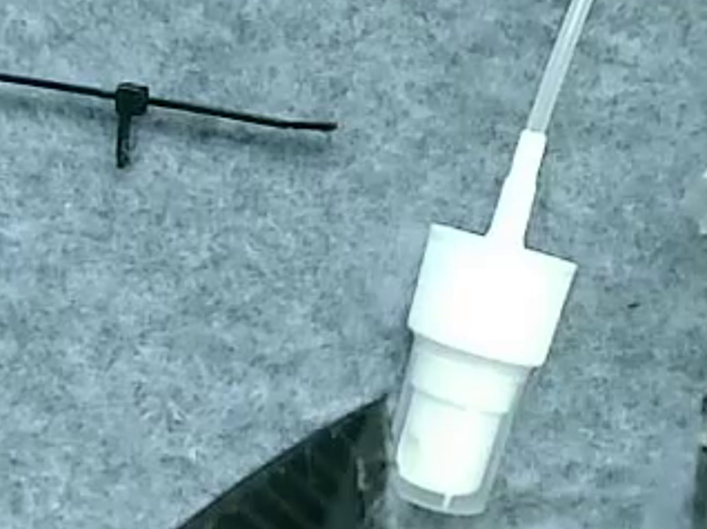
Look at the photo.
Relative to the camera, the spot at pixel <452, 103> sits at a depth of 16.3 centimeters.
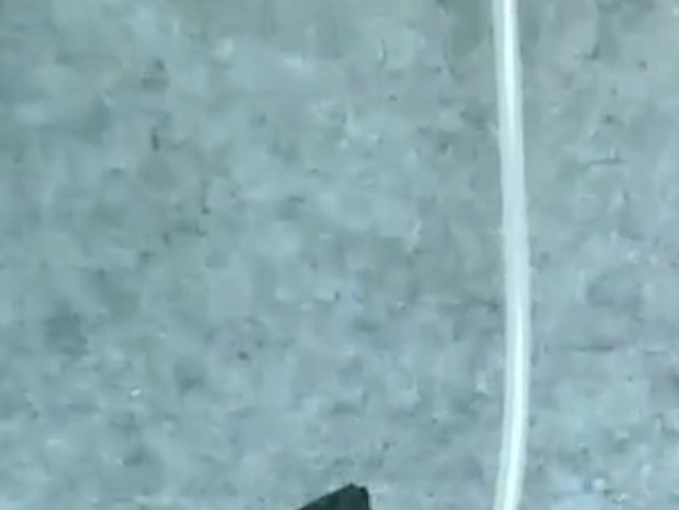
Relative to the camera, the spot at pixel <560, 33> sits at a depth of 13.2 centimeters.
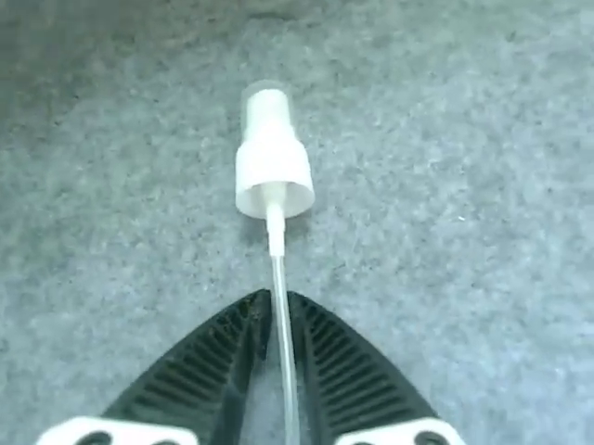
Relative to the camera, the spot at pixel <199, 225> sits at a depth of 13.5 centimeters.
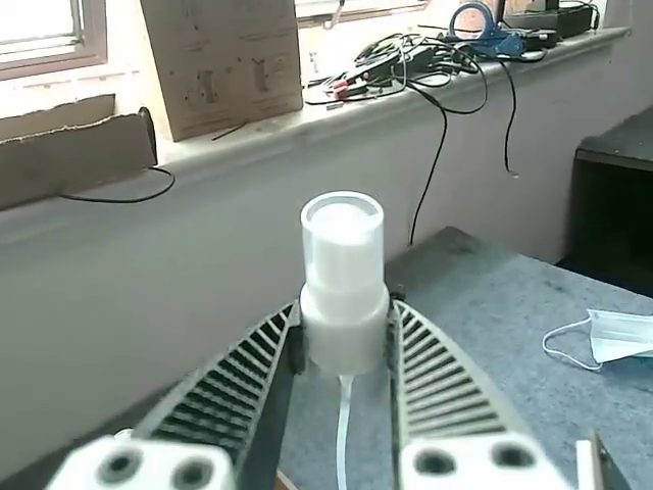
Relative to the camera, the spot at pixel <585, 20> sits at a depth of 105.9 centimeters.
